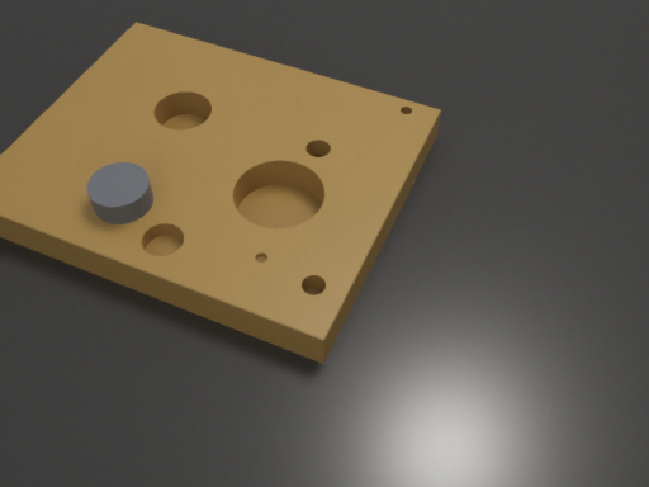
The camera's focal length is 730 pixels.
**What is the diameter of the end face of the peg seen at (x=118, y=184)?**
roughly 3 centimetres

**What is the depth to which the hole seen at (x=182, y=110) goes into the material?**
roughly 2 centimetres

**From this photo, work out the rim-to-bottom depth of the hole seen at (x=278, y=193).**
roughly 2 centimetres

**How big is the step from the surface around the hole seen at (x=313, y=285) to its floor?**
roughly 1 centimetre

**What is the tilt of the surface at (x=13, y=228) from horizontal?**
roughly 90°

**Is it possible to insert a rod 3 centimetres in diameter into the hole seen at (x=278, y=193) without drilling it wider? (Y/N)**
Y

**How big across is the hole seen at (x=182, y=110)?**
roughly 3 centimetres

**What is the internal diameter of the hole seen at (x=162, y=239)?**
roughly 2 centimetres

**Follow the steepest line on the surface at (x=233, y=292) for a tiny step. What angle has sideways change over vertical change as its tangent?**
roughly 90°

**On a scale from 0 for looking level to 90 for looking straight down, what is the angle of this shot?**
roughly 51°

